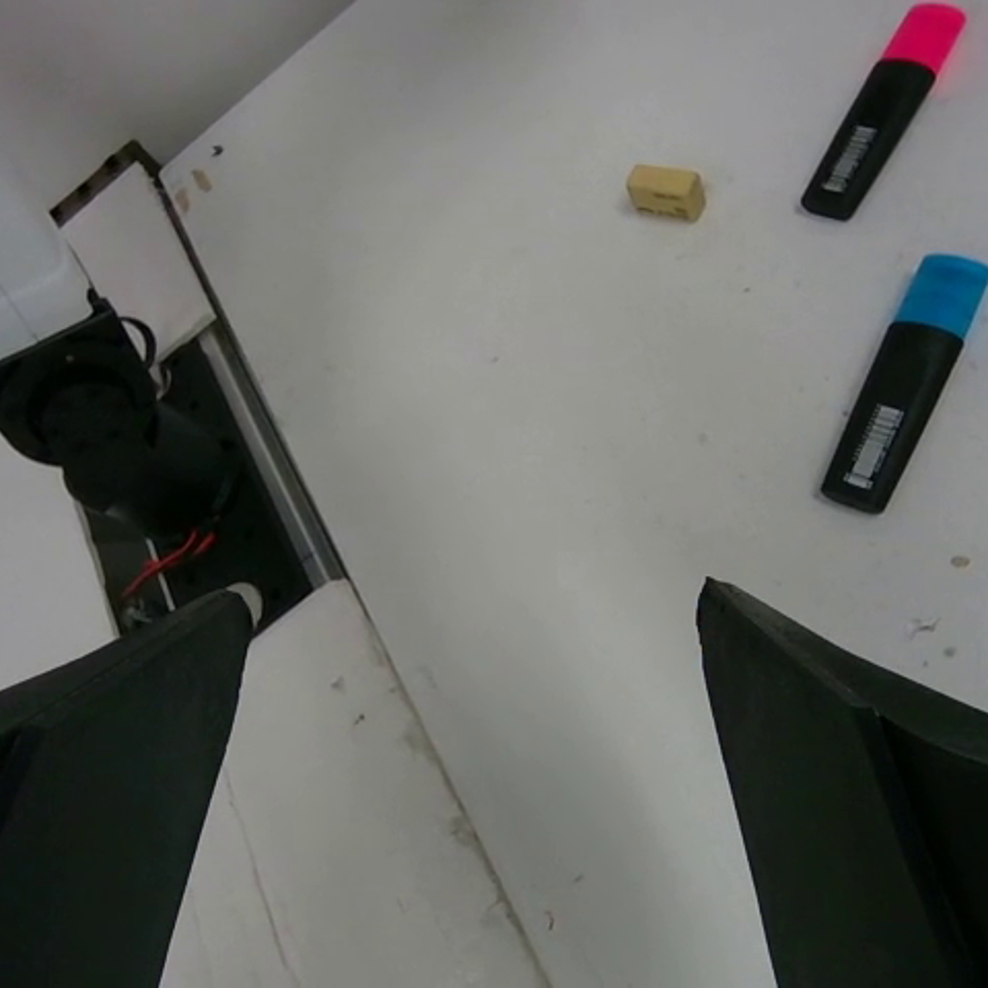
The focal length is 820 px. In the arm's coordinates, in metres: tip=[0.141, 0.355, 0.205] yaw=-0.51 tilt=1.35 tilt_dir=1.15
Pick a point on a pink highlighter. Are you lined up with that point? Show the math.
Pink highlighter: pixel (900, 81)
Going straight down, the gripper lands at: (681, 752)
Gap right in the image: about 0.131 m
Gap up in the image: about 0.264 m
Image right, in the arm's axes = (cos(yaw), sin(yaw)) = (cos(-0.51), sin(-0.51)) = (0.873, -0.488)
Image up, in the arm's axes = (-sin(yaw), cos(yaw)) = (0.488, 0.873)
Move = gap right * image right + gap up * image up = 0.131 * (0.873, -0.488) + 0.264 * (0.488, 0.873) = (0.243, 0.167) m
Goal = tip + move = (0.141, 0.355) + (0.243, 0.167) = (0.384, 0.522) m
Distance to move = sqrt(0.243^2 + 0.167^2) = 0.295 m
Lined up (within 0.02 m)? 0.295 >= 0.02, so no
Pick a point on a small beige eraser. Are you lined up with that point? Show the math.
Small beige eraser: pixel (657, 190)
Going straight down, the gripper lands at: (681, 752)
Gap right in the image: about 0.024 m (measured in the arm's xy plane; from this camera angle, the point appears left of the landing spot)
Gap up in the image: about 0.242 m
Image right, in the arm's axes = (cos(yaw), sin(yaw)) = (cos(-0.51), sin(-0.51)) = (0.873, -0.488)
Image up, in the arm's axes = (-sin(yaw), cos(yaw)) = (0.488, 0.873)
Move = gap right * image right + gap up * image up = 0.024 * (0.873, -0.488) + 0.242 * (0.488, 0.873) = (0.139, 0.200) m
Goal = tip + move = (0.141, 0.355) + (0.139, 0.200) = (0.280, 0.555) m
Distance to move = sqrt(0.139^2 + 0.200^2) = 0.244 m
Lined up (within 0.02 m)? 0.244 >= 0.02, so no
